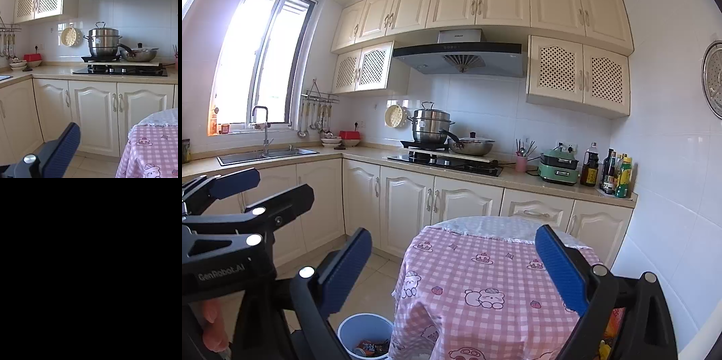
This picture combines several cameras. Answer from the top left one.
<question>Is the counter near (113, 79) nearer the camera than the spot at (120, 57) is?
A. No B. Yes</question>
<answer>B. Yes</answer>
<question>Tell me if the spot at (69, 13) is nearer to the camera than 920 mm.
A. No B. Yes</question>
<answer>A. No</answer>
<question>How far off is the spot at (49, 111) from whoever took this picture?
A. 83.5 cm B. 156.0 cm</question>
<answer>B. 156.0 cm</answer>
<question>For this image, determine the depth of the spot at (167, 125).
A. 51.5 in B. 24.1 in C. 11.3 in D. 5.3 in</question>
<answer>B. 24.1 in</answer>
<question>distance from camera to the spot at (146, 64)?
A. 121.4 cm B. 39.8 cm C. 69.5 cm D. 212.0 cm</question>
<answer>A. 121.4 cm</answer>
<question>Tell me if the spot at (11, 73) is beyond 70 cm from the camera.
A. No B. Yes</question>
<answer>B. Yes</answer>
